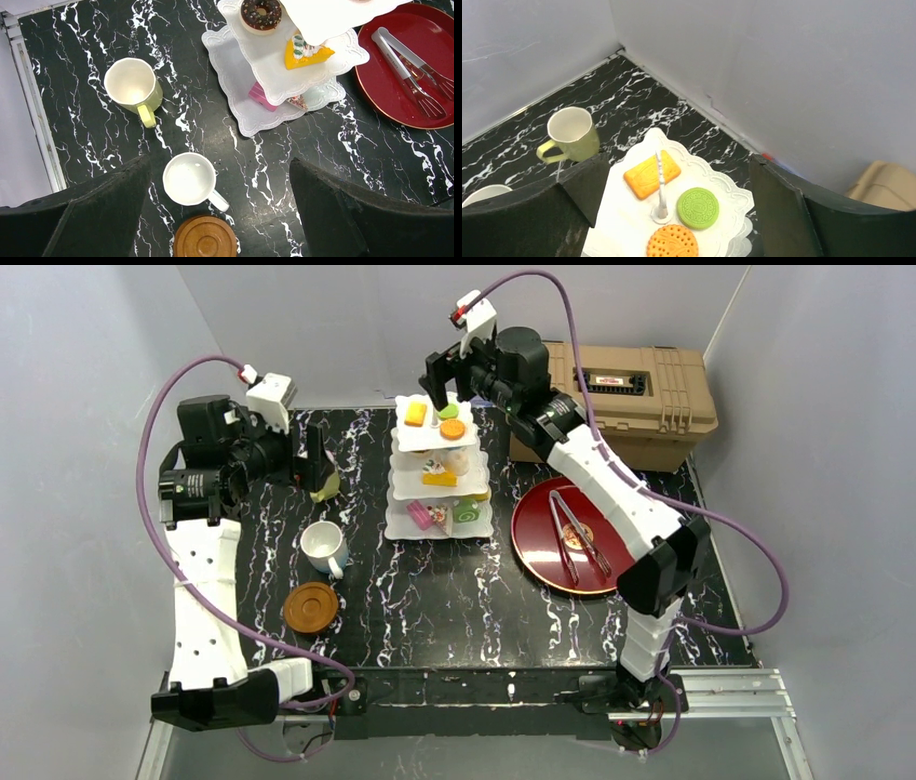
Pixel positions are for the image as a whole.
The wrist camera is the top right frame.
Between the spot at pixel (x=681, y=101) and the orange biscuit at (x=651, y=175), the one more in the foreground is the orange biscuit at (x=651, y=175).
In this image, the depth of the cake stand at (x=617, y=231) is roughly 0.245 meters.
The estimated distance from the round orange cookie at (x=672, y=247) to the orange biscuit at (x=651, y=175) is 0.077 meters.
In the depth comparison of the round orange cookie at (x=672, y=247) and the spot at pixel (x=815, y=111), the closer one is the round orange cookie at (x=672, y=247).
Of the spot at pixel (x=717, y=204) and the spot at pixel (x=679, y=147), the shallower in depth is the spot at pixel (x=717, y=204).
Measured from the camera, the green cookie at (x=697, y=207) is 0.260 meters away.
Comparing the spot at pixel (x=675, y=200) with the spot at pixel (x=600, y=49), the object at greater depth is the spot at pixel (x=600, y=49).
The distance from the green cookie at (x=697, y=207) to the cake stand at (x=617, y=231) is 0.082 meters.
